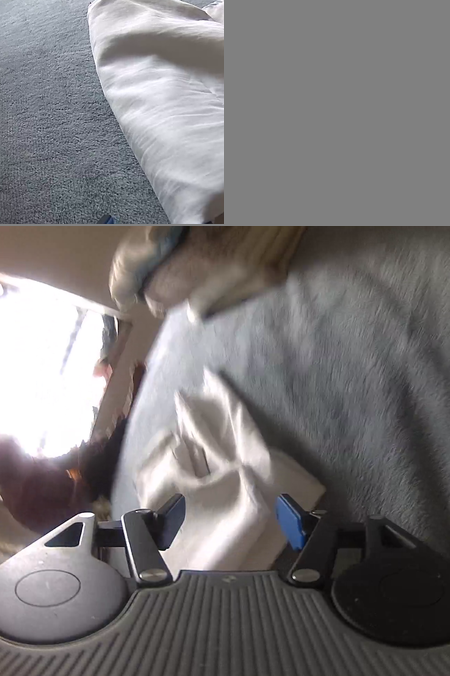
How far from the camera would you say the point at (x=49, y=169) is? In centimetres, please. Reply in plain English.
Answer: 18.1 cm.
Tell me how much more distant the point at (x=103, y=6) is than the point at (x=29, y=152). In centimetres, please. Reply in plain English.
Answer: It's 6.6 cm deeper.
the point at (x=127, y=42) or the point at (x=42, y=184) nearer to camera
Reply in plain English.
Answer: It looks like the point at (x=42, y=184) is nearer.
What's the camera's distance to the point at (x=55, y=165)? In centimetres, please. Reply in plain English.
Answer: It's about 18.3 cm away.
Please report the distance between the lens and the point at (x=9, y=180). In centimetres, please. Reply in plain English.
Answer: The depth is 17.7 cm.
How far from the point at (x=42, y=184) is the point at (x=9, y=180)? In centimetres, please. Reply in plain English.
Answer: 2.7 cm or so.
